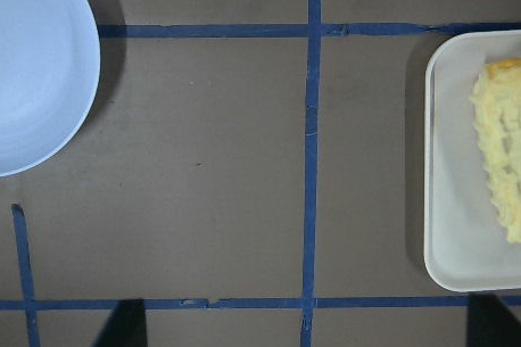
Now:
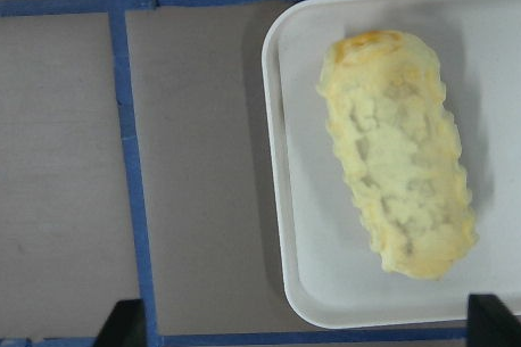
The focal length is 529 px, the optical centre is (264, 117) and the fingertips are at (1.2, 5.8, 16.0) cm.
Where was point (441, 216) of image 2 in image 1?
out of view
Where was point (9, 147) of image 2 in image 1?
[215, 139]
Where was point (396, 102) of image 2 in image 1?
out of view
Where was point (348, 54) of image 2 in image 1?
[499, 73]
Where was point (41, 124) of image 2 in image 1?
[243, 121]
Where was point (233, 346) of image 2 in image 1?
[373, 307]
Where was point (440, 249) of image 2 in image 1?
out of view
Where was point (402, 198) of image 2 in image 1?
out of view
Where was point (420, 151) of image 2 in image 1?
out of view
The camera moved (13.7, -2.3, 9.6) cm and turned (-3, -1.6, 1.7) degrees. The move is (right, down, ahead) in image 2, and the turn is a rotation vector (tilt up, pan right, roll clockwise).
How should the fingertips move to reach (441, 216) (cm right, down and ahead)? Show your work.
Match in image 1: out of view, so can't triangulate
Depth by eye ≈ 29.8 cm
Right of the camera = (x - centre x) * depth / focal length = (441 - 264) * 29.8 / 529 = 10.0 cm
Down from the camera = (y - centre y) * depth / focal length = (216 - 117) * 29.8 / 529 = 5.6 cm
From the fingertips = (right, down, depth) - fingertips = (10.0, 5.6, 29.8) - (1.2, 5.8, 16.0) = (8.8, -0.2, 13.8) cm
If I closed now, would that point be between the fingertips? no
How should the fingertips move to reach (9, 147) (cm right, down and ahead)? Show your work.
Match in image 1: (215, 139)
Lens distortion: small
Corrected for the turn = (215, 139) rotated by (3, 1.6, -1.7) degrees = (230, 112)
Disparity in x = 230 - 9 = 221 px
Pixels from centre = 230 - 264 = -34 px
Depth = (focal length * move right - pixels from centre * move ahead) / disparity = (529 * 13.7 - (-34) * 9.6) / 221 = (7247.3 - (-326.4)) / 221 = 7573.7 / 221 = 34.3 cm
Right of the camera = (x - centre x) * depth / focal length = (9 - 264) * 34.3 / 529 = -16.5 cm
Down from the camera = (y - centre y) * depth / focal length = (147 - 117) * 34.3 / 529 = 1.9 cm
From the fingertips = (right, down, depth) - fingertips = (-16.5, 1.9, 34.3) - (1.2, 5.8, 16.0) = (-17.7, -3.9, 18.3) cm
If I closed now, would that point be between the fingertips? no
